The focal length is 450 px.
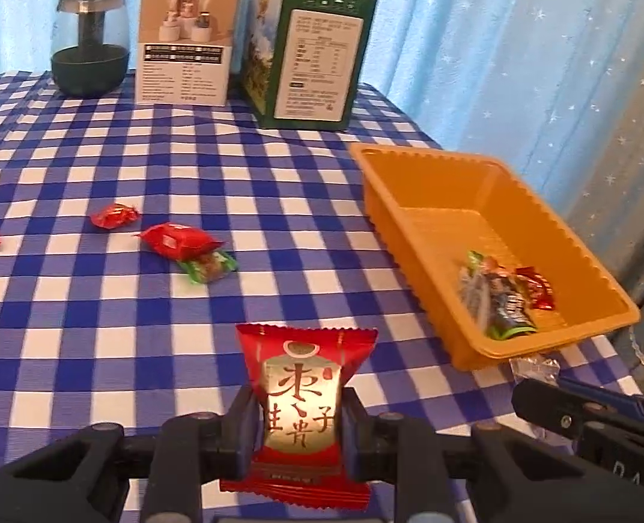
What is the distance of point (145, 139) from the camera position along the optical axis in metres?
0.498

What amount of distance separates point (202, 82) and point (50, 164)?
25.5 centimetres

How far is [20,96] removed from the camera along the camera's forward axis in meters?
0.548

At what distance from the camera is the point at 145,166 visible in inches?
17.70

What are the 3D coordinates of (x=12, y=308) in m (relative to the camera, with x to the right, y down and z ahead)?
(-0.235, 0.033, 0.281)

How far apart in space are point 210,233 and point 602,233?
115.3cm

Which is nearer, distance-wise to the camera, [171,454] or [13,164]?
[171,454]

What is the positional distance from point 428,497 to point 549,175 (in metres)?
1.167

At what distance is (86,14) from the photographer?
511 mm

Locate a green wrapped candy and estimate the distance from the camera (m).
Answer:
[208, 266], 0.347 m

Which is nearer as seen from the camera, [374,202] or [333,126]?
[374,202]

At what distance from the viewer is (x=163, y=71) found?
22.07 inches

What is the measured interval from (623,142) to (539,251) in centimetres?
83.3

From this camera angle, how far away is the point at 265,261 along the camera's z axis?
38.4cm

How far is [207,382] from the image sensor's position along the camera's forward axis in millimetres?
281

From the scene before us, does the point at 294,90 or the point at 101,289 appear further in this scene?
the point at 294,90

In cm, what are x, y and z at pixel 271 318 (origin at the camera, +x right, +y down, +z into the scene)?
(-3.8, 4.3, 33.6)

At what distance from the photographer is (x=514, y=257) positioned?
476 mm

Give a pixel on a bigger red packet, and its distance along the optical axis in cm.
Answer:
(177, 239), 34.3 cm
